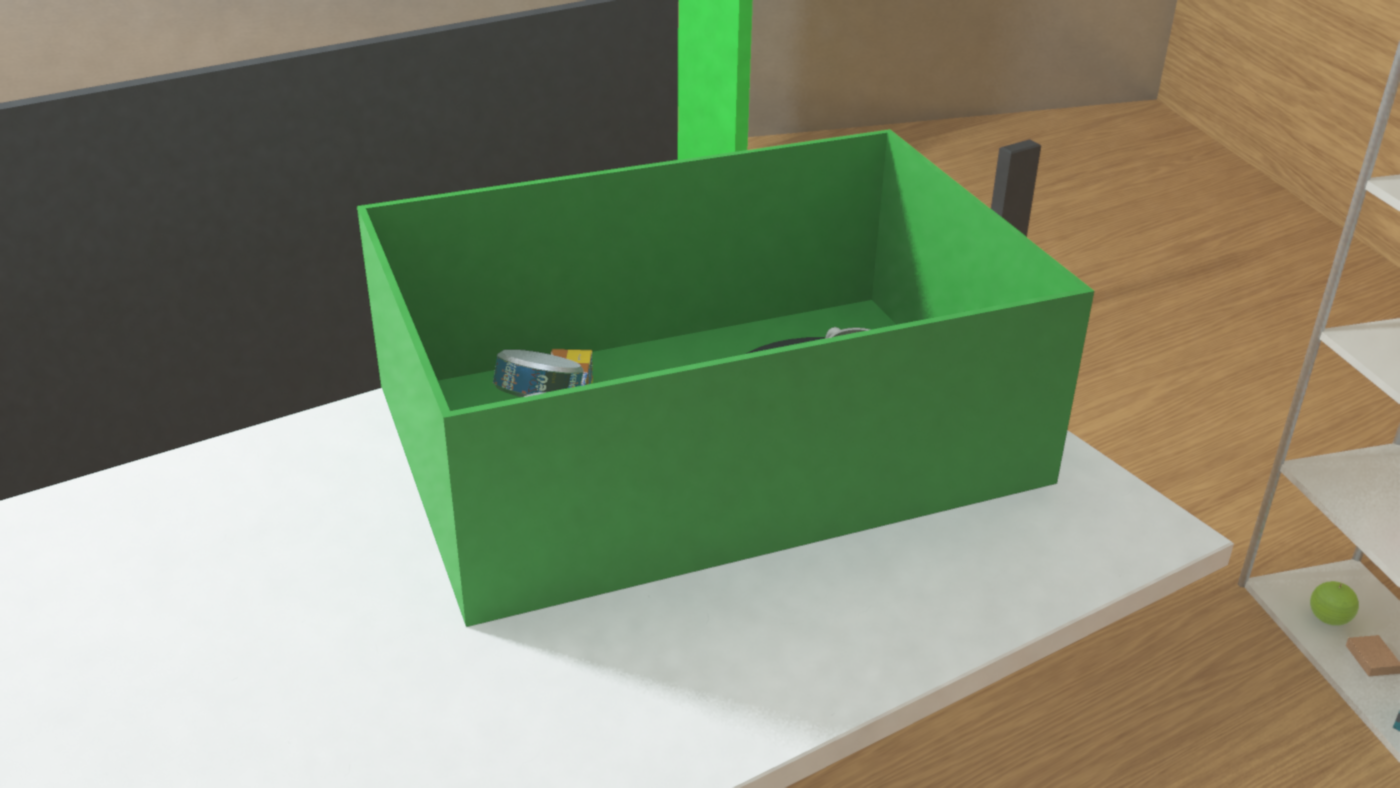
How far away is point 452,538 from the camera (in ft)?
3.83

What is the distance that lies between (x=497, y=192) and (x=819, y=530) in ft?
1.59

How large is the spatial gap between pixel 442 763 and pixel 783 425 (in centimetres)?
40.0

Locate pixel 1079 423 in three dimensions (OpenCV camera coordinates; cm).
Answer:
(85.5, 6.6, 311.8)

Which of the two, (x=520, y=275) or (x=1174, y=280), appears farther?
(x=1174, y=280)

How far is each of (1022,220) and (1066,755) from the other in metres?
1.44

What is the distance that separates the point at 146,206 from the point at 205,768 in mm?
822

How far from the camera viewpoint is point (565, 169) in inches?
76.30

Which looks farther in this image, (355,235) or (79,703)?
(355,235)

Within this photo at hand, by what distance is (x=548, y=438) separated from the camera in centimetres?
112.4

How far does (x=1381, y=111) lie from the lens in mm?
2132

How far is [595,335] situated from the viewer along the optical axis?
61.58 inches

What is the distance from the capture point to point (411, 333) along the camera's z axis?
46.54 inches

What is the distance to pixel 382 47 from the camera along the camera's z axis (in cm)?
170.8

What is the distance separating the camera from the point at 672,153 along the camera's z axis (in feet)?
6.64

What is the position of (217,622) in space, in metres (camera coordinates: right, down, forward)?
(-0.418, 0.198, 1.199)

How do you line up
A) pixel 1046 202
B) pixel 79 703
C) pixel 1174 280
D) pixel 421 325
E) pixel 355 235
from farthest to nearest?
pixel 1046 202, pixel 1174 280, pixel 355 235, pixel 421 325, pixel 79 703

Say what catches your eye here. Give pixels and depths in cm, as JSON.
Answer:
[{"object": "can", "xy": [534, 373], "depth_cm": 130.9}]
